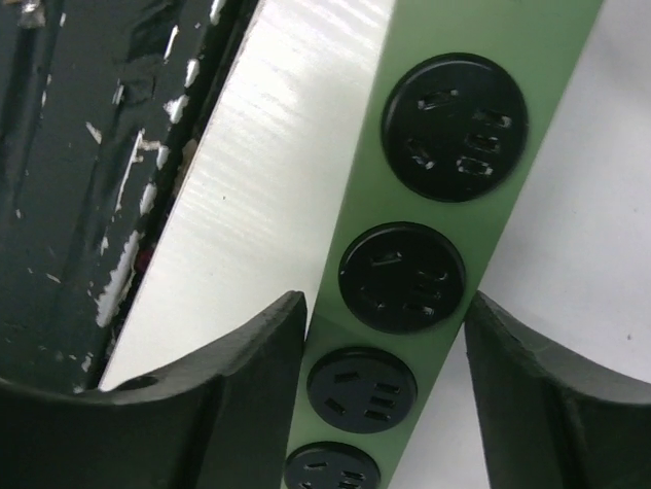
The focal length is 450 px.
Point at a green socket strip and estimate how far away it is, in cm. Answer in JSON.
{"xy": [525, 35], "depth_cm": 10.3}
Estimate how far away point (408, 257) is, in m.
0.126
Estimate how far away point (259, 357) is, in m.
0.095
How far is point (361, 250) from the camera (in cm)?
12.6
